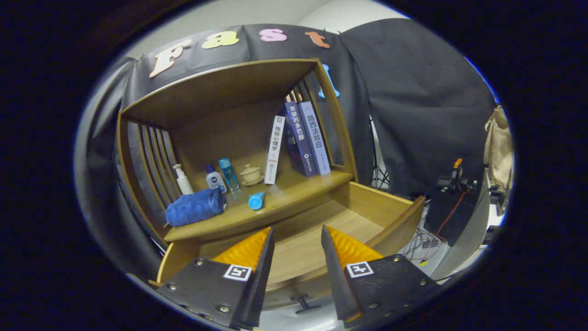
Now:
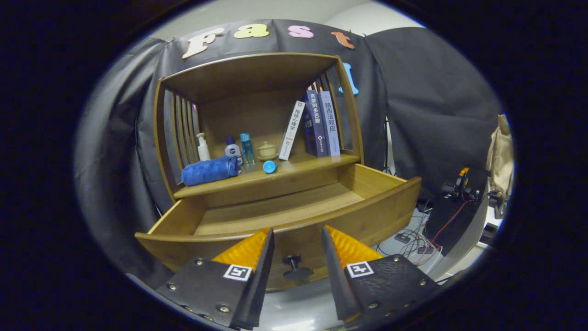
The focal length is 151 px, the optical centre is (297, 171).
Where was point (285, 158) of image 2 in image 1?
[271, 182]
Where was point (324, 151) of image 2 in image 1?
[312, 170]
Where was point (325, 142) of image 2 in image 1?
[312, 160]
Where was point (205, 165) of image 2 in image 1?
[187, 205]
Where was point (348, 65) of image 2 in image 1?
[326, 66]
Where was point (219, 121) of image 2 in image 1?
[195, 145]
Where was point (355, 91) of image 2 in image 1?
[337, 93]
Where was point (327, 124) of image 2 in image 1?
[313, 140]
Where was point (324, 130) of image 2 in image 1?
[310, 146]
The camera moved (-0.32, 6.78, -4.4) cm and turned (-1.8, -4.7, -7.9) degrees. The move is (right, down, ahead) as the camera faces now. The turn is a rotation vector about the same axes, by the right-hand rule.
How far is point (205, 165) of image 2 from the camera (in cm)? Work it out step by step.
Match in image 1: (187, 205)
Lens distortion: too large to triangulate
Depth ≈ 36.7 cm
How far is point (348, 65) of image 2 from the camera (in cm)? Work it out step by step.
Match in image 1: (326, 66)
Lens distortion: too large to triangulate
Depth ≈ 76.5 cm
